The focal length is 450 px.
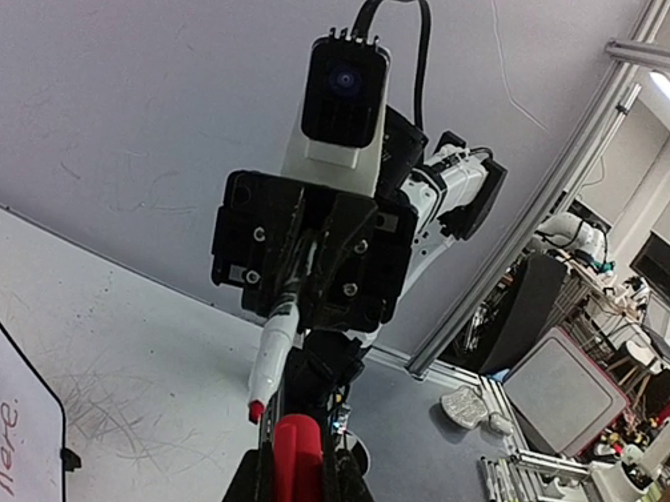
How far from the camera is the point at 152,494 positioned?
432mm

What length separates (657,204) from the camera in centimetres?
382.1

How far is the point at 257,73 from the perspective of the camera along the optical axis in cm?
63.4

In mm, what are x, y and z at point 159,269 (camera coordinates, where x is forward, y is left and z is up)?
(759, 309, -34)

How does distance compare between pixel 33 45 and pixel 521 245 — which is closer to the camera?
pixel 33 45

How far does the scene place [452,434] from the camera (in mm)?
797

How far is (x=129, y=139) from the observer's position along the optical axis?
2.172 ft

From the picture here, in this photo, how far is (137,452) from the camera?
467 mm

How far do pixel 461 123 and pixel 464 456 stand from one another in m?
0.584

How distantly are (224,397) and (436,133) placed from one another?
1.679 feet

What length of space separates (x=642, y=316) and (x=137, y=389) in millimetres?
2806

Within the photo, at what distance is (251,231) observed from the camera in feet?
0.763

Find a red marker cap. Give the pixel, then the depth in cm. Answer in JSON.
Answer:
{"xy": [297, 476], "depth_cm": 8.0}

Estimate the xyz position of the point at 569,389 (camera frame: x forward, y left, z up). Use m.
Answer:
(1.439, -0.846, -0.499)

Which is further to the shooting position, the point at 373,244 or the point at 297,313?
the point at 373,244

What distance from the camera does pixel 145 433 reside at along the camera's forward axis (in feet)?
1.623

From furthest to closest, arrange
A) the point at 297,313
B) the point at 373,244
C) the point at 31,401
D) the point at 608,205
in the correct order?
the point at 608,205 > the point at 31,401 > the point at 373,244 > the point at 297,313

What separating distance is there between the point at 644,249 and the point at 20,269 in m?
5.040
